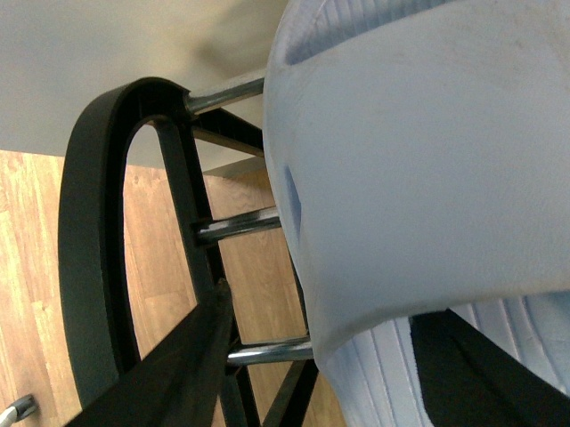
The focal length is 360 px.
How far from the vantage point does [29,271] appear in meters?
0.86

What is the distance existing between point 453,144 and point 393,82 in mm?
21

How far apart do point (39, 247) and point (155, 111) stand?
0.89 meters

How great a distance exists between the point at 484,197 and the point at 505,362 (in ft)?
0.11

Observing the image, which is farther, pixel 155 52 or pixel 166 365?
pixel 155 52

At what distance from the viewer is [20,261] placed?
866 millimetres

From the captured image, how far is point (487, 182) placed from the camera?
0.231 ft

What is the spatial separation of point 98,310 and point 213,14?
15.5cm

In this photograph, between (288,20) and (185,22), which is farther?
(185,22)

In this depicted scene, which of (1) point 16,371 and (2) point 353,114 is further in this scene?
(1) point 16,371

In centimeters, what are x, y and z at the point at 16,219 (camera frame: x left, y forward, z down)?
(65.8, 86.4, 0.3)

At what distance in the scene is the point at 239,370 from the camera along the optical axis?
0.16m

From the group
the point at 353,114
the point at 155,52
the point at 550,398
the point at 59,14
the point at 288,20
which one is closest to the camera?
the point at 550,398

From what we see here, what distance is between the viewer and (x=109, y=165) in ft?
0.35

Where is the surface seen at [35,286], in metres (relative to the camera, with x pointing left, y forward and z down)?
(0.606, 0.856, 0.168)

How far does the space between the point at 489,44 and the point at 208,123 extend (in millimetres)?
133

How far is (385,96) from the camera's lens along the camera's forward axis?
8.2 centimetres

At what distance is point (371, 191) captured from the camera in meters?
0.08

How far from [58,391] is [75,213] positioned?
0.99 meters

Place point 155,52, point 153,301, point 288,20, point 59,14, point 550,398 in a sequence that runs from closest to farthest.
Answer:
point 550,398, point 288,20, point 59,14, point 155,52, point 153,301

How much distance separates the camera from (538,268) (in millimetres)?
67

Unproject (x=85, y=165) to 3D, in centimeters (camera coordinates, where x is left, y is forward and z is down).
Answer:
(5.9, 10.5, -1.6)

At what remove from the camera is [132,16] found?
165mm
